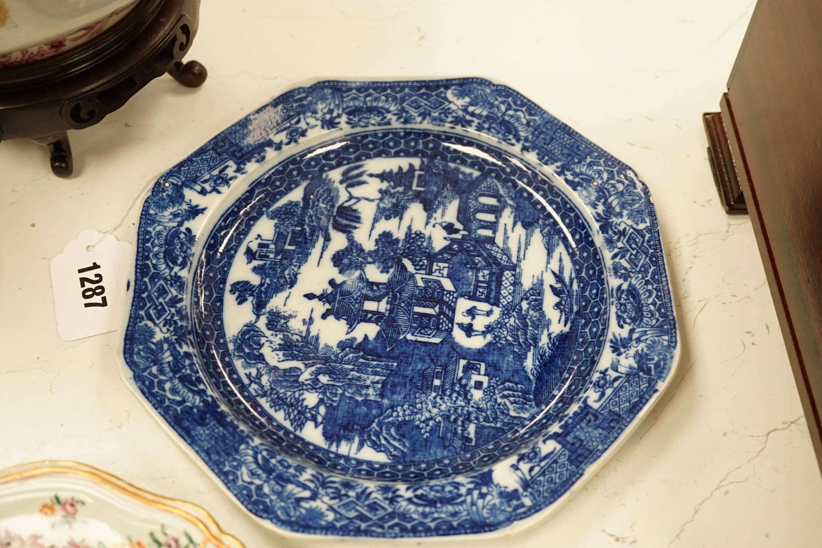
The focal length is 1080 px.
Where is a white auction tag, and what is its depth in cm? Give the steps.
Location: (90, 284)
Edges: (76, 339), (100, 234)
Size in pixels = sqrt((100 - 76)^2 + (339 - 234)^2) = 108 px
Physical size: about 4.5 cm
Depth = focal length * physical size / size in pixels = 1080 * 4.5 / 108 = 45.0 cm
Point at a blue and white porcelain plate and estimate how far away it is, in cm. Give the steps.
Location: (398, 308)
Edges: (127, 308), (673, 312)
Size in pixels = sqrt((673 - 127)^2 + (312 - 308)^2) = 546 px
Physical size: about 22.0 cm
Depth = focal length * physical size / size in pixels = 1080 * 22.0 / 546 = 43.5 cm
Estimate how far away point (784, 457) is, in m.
0.415
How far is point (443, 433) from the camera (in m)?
0.412
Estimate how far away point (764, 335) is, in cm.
43.6
